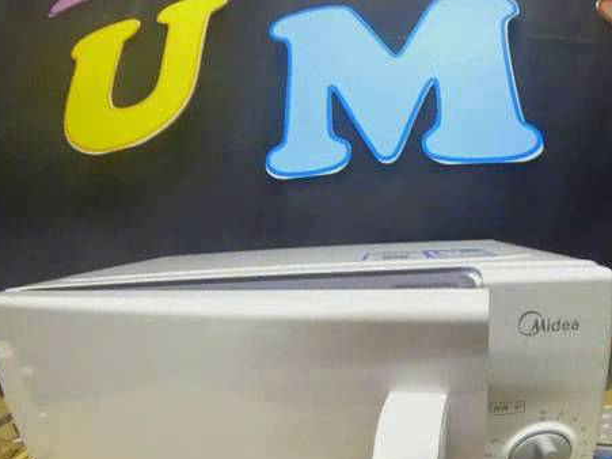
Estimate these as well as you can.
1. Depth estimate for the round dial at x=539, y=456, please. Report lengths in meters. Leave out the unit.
0.184
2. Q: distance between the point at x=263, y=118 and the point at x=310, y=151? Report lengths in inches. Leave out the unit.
3.5
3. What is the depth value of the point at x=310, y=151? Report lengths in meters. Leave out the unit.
0.566
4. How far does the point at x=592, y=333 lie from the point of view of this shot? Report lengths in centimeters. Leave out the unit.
18.4
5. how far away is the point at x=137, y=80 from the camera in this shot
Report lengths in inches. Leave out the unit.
25.4
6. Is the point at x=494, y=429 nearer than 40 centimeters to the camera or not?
yes
